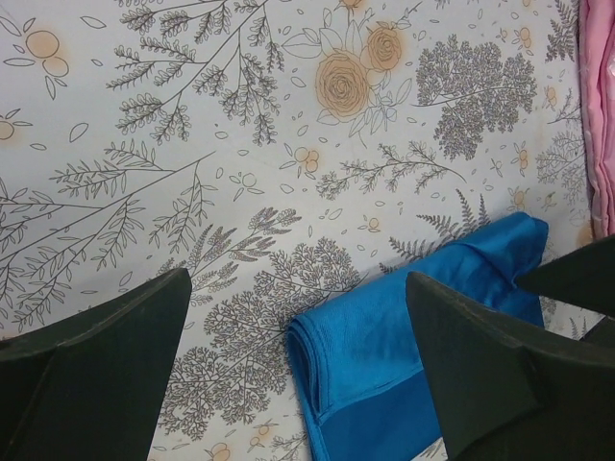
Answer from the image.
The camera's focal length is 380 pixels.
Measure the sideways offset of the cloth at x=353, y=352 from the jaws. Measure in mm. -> 36 right
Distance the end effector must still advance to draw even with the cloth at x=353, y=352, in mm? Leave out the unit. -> 16
